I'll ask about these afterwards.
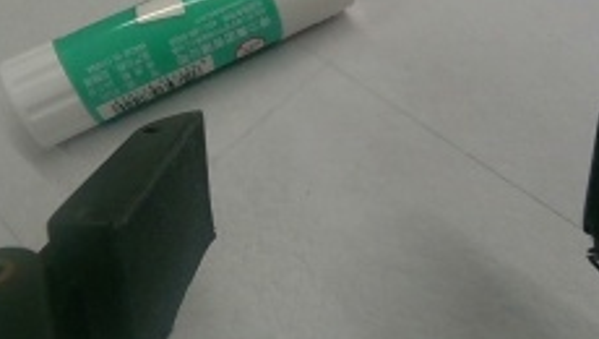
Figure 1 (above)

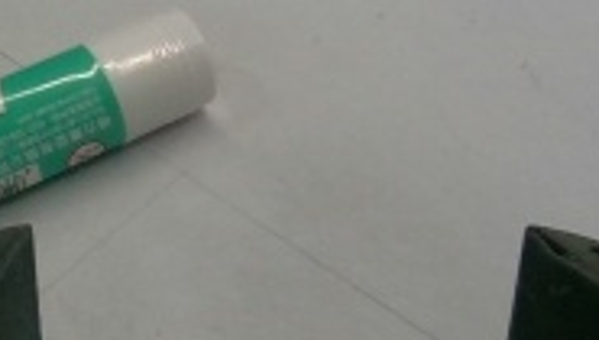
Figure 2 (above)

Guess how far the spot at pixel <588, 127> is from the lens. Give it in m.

0.187 m

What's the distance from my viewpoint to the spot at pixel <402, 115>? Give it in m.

0.187 m

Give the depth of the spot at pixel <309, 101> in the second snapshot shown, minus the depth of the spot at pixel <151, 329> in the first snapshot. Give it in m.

0.112 m

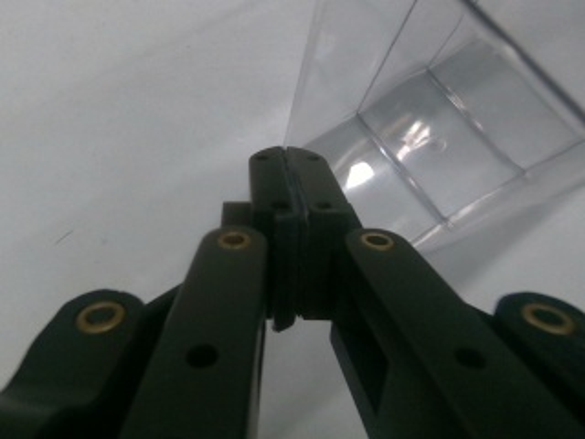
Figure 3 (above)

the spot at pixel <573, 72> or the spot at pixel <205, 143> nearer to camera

The spot at pixel <205, 143>

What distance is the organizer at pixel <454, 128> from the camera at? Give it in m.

0.172 m

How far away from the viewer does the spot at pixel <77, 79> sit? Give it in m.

0.156 m

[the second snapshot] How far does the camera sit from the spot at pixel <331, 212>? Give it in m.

0.164 m

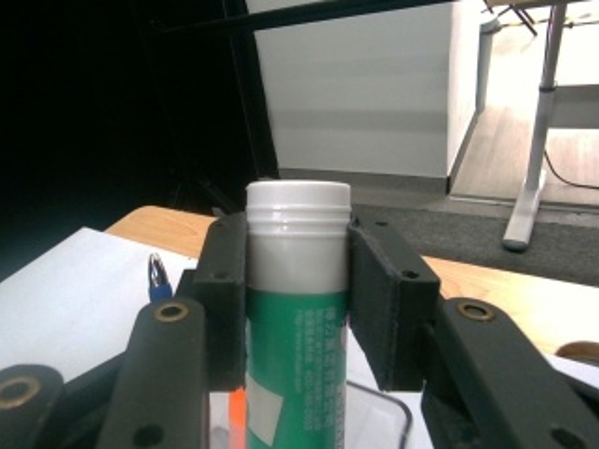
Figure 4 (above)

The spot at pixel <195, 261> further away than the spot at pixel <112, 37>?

No

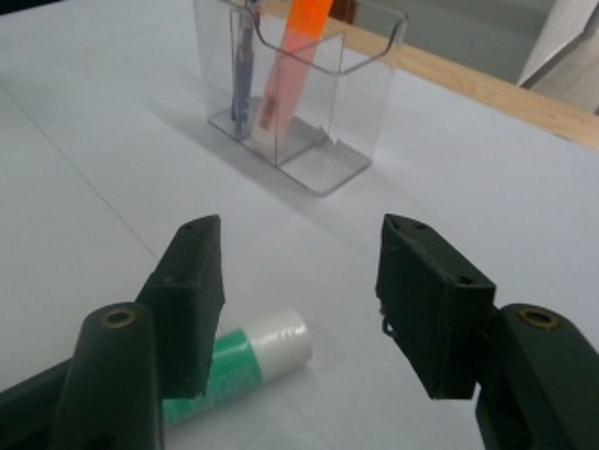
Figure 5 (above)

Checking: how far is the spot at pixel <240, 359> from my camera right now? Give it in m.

0.166 m

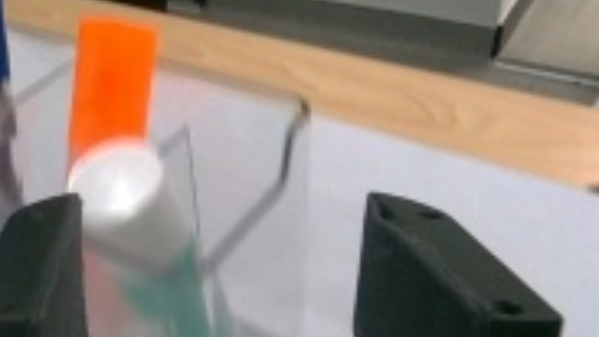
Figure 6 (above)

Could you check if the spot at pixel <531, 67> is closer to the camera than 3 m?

Yes

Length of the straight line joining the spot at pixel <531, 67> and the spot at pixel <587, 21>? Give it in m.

0.262 m

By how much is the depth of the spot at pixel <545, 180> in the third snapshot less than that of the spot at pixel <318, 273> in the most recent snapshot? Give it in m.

0.110 m

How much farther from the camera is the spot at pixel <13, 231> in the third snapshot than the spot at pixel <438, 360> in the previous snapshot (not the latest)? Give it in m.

0.055 m

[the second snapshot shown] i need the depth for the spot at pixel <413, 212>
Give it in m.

0.166 m

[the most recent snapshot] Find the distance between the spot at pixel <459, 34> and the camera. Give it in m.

1.728 m

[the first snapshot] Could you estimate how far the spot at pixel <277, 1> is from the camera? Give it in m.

0.156 m

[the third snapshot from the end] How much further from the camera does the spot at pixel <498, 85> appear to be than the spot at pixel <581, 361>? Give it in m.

2.327 m

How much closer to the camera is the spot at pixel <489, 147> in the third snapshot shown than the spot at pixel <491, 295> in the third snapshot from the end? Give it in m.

0.175 m

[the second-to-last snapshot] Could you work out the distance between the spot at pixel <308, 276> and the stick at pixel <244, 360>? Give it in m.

0.071 m

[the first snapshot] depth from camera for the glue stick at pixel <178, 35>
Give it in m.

0.150 m

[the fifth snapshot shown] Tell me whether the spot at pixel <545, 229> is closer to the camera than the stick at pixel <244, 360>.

No

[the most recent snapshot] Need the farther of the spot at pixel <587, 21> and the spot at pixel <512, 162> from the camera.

The spot at pixel <587, 21>

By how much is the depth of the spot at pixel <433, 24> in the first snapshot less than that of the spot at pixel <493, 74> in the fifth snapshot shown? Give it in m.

1.425 m

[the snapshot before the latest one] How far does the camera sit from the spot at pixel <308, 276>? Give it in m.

0.226 m

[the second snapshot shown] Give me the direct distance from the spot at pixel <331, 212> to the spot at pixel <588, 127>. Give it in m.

0.071 m

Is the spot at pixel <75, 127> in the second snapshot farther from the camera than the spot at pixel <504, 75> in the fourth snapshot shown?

No

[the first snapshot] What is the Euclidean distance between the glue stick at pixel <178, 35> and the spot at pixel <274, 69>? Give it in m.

0.031 m

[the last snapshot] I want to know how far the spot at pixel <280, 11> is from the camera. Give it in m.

1.913 m

